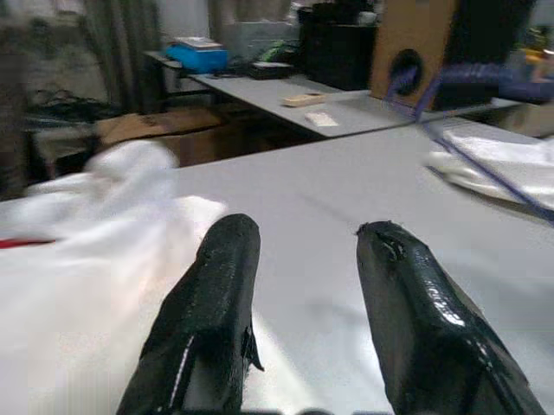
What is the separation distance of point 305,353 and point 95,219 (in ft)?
0.609

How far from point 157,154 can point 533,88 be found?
1.130 metres

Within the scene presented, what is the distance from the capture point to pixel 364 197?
482mm

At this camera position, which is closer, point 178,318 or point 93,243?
point 178,318

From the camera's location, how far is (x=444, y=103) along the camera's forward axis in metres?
0.860

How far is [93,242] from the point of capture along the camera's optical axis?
23.8 centimetres

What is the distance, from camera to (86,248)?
234 mm

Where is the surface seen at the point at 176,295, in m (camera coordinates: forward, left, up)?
(0.066, 0.019, -0.016)

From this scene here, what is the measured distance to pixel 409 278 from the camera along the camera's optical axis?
2.68 inches

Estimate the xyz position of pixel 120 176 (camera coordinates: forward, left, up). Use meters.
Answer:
(0.260, 0.115, 0.024)

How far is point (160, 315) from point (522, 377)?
6.3 centimetres

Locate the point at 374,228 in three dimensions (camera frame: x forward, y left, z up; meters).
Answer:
(0.090, -0.025, -0.005)

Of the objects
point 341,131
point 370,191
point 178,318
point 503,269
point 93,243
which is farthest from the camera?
point 341,131

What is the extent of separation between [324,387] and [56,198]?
234 mm

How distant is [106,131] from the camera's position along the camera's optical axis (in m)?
1.104

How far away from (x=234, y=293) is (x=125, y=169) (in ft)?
0.746

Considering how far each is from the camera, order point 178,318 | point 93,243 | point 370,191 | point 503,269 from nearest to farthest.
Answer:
point 178,318
point 93,243
point 503,269
point 370,191

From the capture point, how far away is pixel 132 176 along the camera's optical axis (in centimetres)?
26.2

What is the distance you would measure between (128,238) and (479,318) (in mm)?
241

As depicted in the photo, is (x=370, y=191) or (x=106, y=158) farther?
(x=370, y=191)

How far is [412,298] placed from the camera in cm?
6.5

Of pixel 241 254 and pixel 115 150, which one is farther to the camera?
pixel 115 150

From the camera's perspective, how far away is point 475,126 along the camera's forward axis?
31.02 inches
